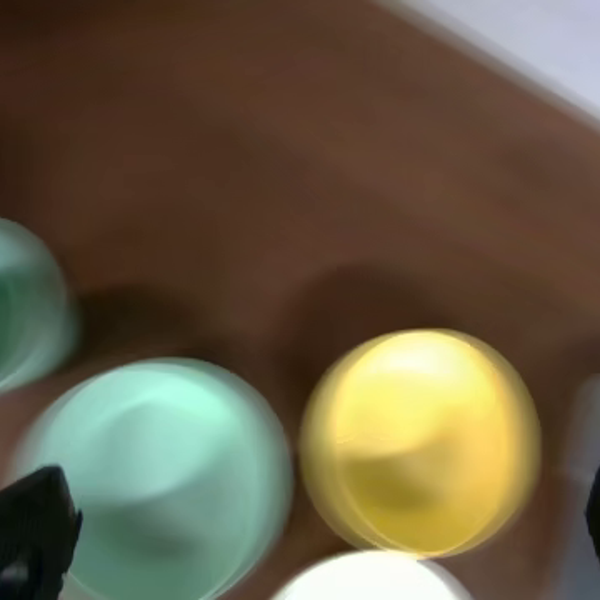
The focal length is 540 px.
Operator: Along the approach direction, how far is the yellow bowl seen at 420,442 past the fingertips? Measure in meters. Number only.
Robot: 0.197
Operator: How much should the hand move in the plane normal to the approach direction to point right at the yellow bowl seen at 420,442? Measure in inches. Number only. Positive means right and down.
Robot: (+2.0, +6.2)
